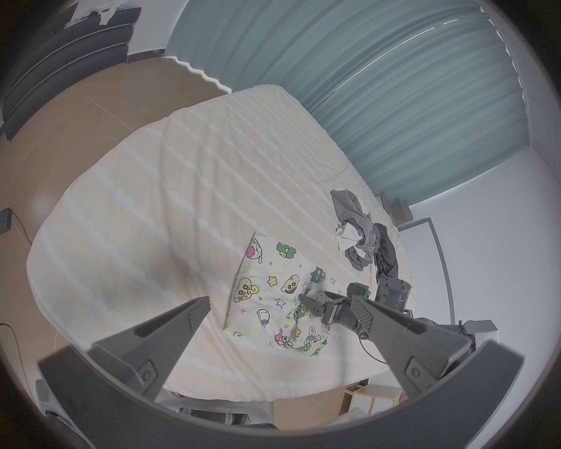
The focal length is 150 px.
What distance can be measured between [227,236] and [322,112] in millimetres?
1416

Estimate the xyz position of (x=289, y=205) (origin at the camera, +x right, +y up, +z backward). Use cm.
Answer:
(2.8, 6.0, -45.3)

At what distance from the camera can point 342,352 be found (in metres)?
0.382

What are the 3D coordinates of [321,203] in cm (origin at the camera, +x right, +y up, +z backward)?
(16.4, 8.5, -58.5)

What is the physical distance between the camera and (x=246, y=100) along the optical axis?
1.739 ft

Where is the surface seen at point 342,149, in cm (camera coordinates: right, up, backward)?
(63.1, 76.3, -137.2)

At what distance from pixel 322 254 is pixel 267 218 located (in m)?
0.219

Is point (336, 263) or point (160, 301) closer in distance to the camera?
point (160, 301)

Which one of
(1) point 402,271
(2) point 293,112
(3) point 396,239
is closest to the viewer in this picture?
(2) point 293,112

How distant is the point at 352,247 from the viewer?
58.2cm

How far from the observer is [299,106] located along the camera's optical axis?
920mm

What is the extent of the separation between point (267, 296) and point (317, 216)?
1.141 ft

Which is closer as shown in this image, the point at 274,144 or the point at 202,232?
the point at 202,232

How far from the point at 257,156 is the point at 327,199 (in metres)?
0.340

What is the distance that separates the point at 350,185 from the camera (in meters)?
0.910

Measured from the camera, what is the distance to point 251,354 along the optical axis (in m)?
0.230

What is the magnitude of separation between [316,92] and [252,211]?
1322 millimetres

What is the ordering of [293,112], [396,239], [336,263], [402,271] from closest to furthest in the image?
1. [336,263]
2. [293,112]
3. [402,271]
4. [396,239]

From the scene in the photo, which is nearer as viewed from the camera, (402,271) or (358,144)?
(402,271)

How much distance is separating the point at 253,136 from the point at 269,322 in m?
0.524

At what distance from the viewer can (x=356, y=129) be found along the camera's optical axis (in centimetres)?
117.6

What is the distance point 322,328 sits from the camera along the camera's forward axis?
324 mm

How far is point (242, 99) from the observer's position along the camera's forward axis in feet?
1.694
